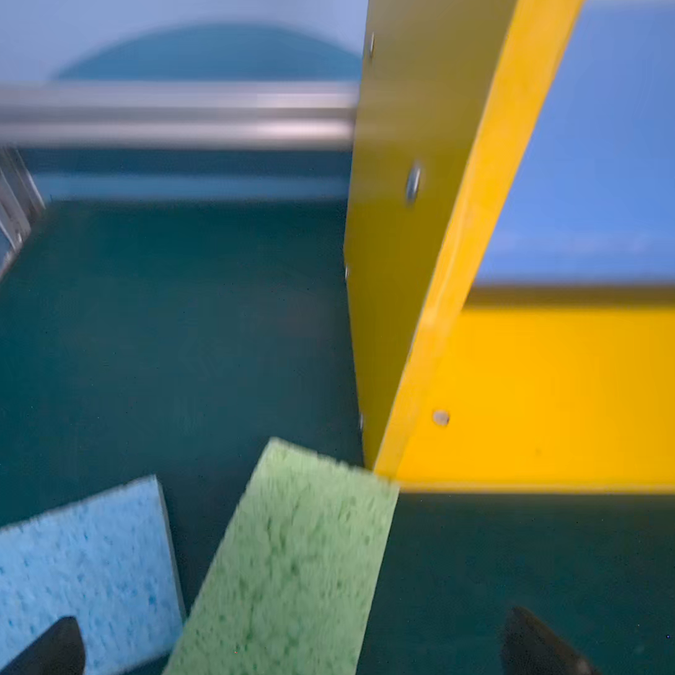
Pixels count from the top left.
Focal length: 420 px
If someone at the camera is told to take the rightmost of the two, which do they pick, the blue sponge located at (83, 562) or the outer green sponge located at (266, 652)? The outer green sponge.
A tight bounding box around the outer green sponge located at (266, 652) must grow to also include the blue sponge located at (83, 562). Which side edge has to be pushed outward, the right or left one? Left.
